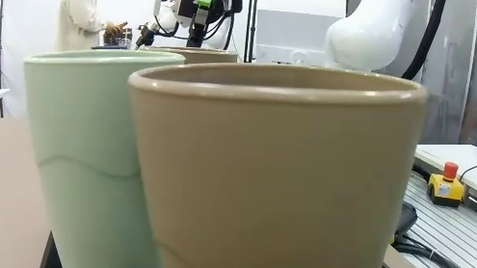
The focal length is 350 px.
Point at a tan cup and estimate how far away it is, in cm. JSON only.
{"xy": [276, 167], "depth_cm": 6.0}
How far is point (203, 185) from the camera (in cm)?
6.4
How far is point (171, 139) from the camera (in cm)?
6.4
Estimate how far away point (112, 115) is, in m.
0.129
